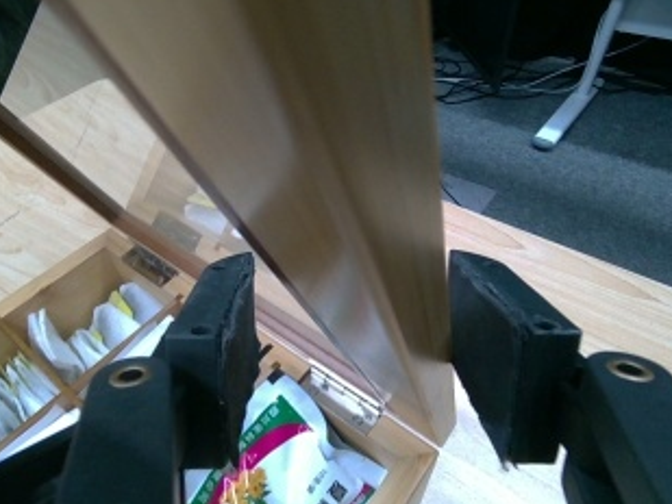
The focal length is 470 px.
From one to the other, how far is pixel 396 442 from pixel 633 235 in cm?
135.2

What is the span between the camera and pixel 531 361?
72 mm

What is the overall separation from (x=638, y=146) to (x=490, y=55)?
1.836 feet

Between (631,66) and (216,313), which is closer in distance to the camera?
(216,313)

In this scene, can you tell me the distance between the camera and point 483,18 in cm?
158.2

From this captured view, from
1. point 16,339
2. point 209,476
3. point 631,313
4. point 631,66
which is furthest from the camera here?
point 631,66

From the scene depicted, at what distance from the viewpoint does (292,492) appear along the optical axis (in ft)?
0.655

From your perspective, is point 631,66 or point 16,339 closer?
point 16,339

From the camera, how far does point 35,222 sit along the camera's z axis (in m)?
0.406

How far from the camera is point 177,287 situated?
254mm

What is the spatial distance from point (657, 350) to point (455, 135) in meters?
1.425

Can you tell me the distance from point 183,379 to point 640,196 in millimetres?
1623

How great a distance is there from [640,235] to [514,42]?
3.188 feet

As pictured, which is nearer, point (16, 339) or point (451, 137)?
point (16, 339)

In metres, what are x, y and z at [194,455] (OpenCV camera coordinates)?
(-0.022, 0.031, 0.072)

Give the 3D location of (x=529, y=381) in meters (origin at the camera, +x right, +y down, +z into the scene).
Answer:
(0.029, 0.020, 0.073)

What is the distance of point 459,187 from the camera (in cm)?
145.7

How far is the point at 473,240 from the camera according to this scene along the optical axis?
380mm

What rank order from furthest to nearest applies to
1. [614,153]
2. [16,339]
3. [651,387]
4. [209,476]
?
[614,153], [16,339], [209,476], [651,387]

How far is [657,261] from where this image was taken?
4.052 ft

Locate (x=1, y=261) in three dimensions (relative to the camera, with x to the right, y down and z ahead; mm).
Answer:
(-276, 8, 374)

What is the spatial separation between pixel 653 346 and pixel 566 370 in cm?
29.5

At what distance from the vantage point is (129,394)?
6.1 centimetres
